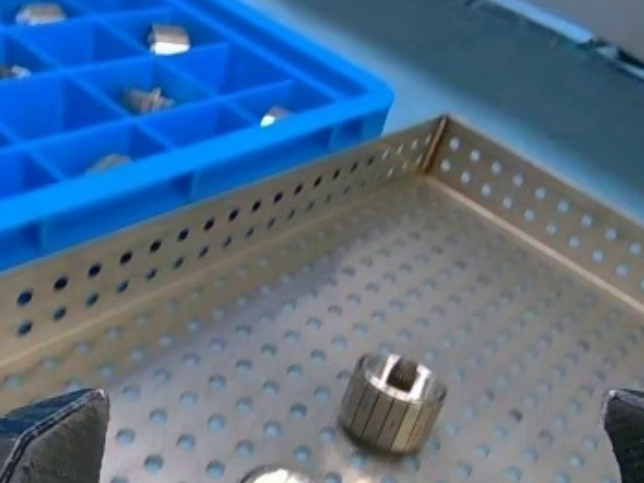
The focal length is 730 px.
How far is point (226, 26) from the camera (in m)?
0.442
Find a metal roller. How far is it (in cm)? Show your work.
Pixel: (391, 402)
Edges: (376, 448), (408, 359)
Size in the image = √((408 − 376)² + (448 − 359)²) = 95 px
Real size ≈ 3.7 cm
Depth = focal length × real size / size in the image = 730 × 3.7 / 95 = 28.4 cm
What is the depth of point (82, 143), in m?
0.334
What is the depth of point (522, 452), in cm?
30.1
